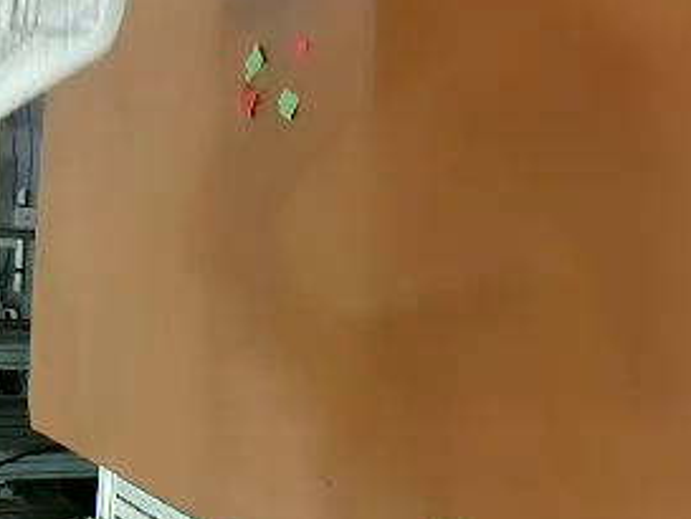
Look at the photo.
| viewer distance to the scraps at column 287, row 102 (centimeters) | 73 |
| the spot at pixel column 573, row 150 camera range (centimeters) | 50 |
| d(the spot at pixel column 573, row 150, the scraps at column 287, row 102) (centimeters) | 30 |
